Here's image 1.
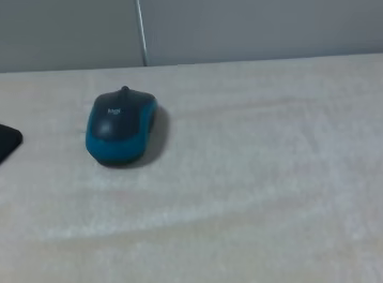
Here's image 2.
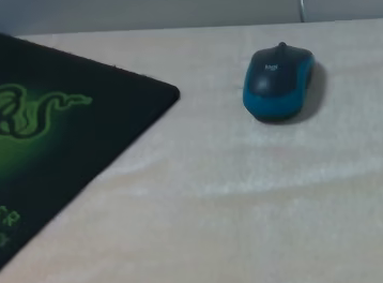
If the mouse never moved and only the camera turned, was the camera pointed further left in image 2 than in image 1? yes
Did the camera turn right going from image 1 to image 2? no
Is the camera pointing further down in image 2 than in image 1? yes
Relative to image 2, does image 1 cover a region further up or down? up
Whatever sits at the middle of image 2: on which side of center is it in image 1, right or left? left
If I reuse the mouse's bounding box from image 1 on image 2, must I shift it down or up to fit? up
